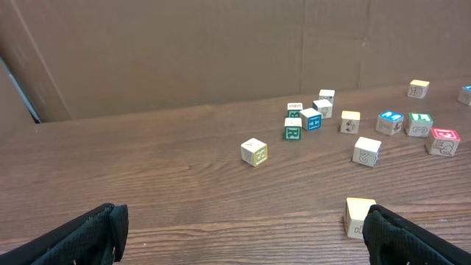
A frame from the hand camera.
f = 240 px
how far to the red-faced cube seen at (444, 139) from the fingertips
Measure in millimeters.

398 mm

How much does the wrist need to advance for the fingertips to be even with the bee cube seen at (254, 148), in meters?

0.257 m

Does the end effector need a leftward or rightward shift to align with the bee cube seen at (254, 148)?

right

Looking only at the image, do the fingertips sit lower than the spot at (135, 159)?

yes

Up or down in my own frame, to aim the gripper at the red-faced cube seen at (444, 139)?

down

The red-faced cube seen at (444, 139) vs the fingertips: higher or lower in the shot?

higher

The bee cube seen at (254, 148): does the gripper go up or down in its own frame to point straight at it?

down

